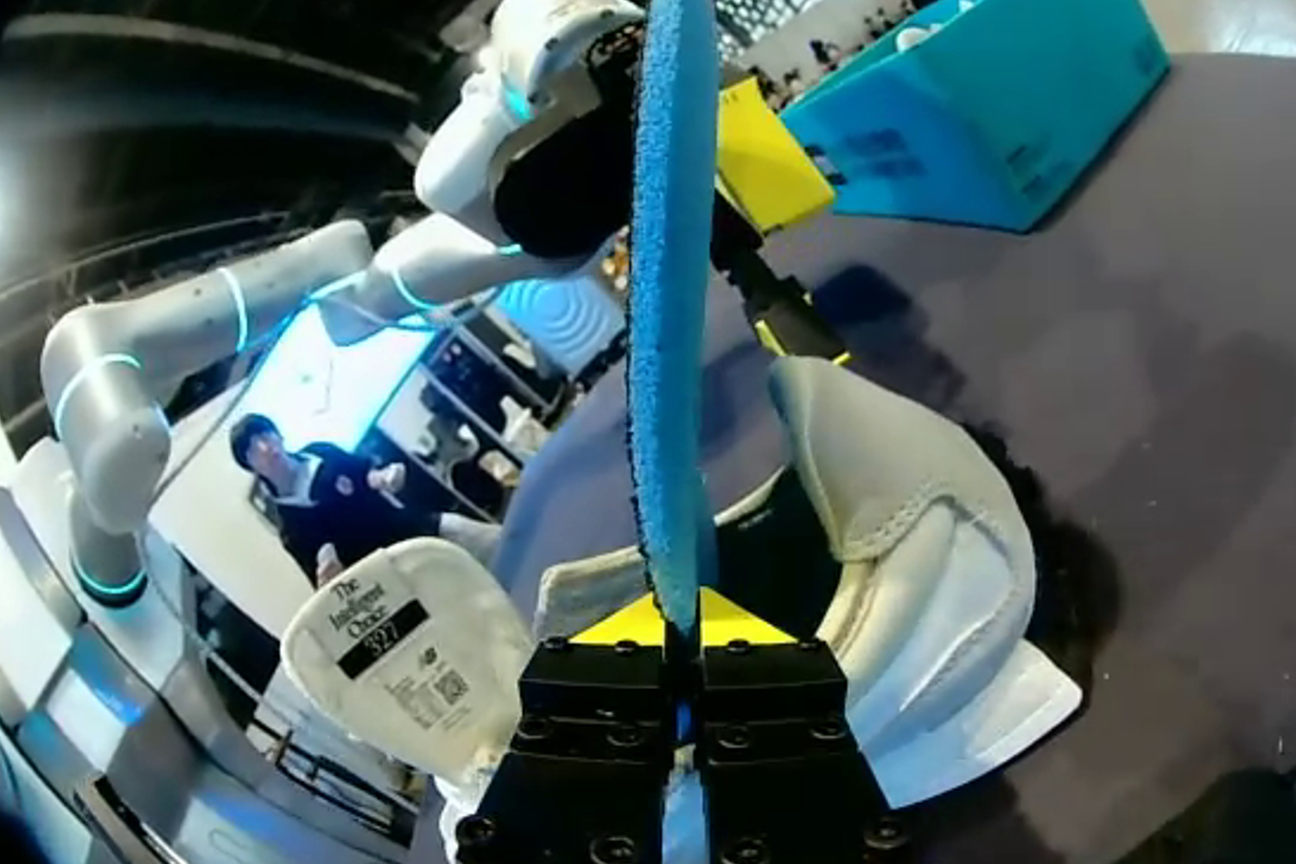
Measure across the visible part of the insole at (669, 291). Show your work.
Actual span ≈ 1.1 cm
Opposite edges: (631, 290), (705, 292)
Span in pixels = sqrt((705 - 631)^2 + (292 - 290)^2) = 74 px
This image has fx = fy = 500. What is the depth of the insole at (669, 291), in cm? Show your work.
Distance = focal length * actual span / span in pixels = 500 * 1.1 / 74 = 7.4 cm
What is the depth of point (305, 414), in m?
1.816
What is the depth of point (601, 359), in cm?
357.1
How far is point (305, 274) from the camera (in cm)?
47.1
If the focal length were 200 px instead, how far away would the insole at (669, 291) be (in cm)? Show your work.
Distance = focal length * actual span / span in pixels = 200 * 1.1 / 74 = 3.0 cm
